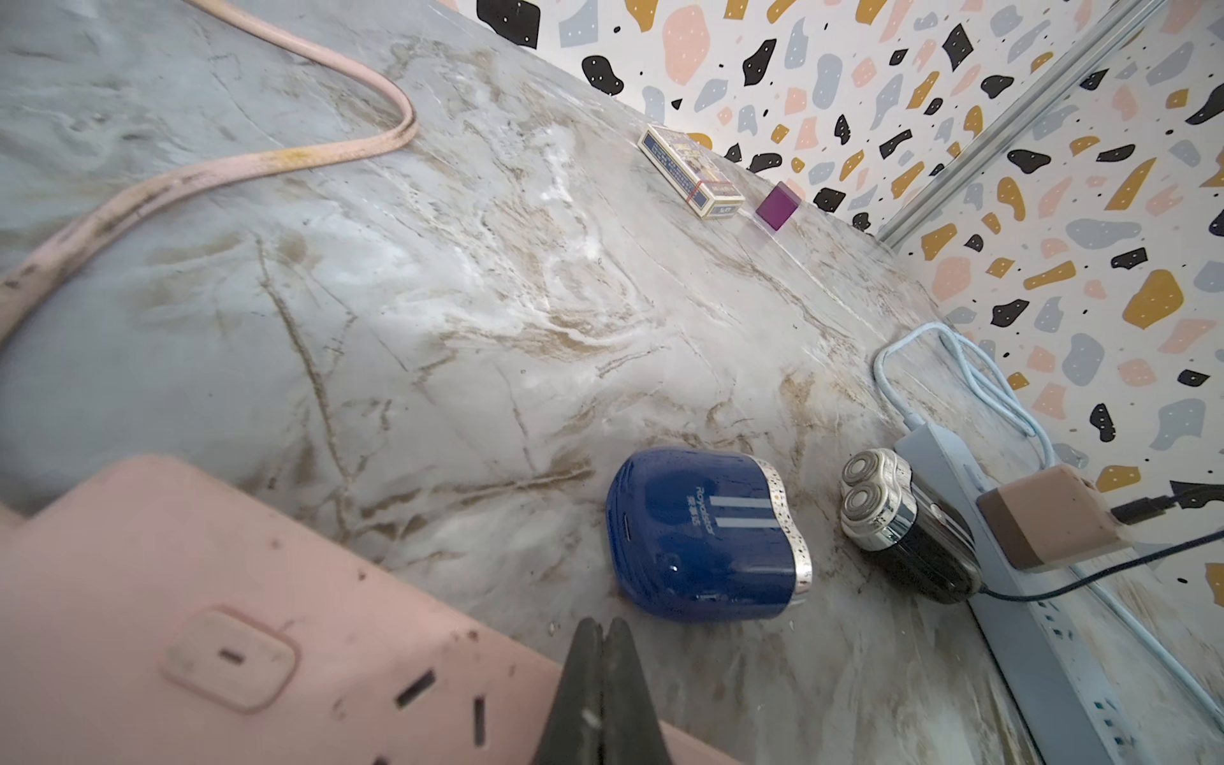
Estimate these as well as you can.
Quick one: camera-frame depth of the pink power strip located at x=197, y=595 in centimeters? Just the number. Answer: 7.0
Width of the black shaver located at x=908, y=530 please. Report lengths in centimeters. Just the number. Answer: 4.2
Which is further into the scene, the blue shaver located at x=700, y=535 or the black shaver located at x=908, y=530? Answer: black shaver
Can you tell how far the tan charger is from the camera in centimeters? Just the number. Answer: 22.2
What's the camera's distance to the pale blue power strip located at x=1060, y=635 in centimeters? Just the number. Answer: 21.8
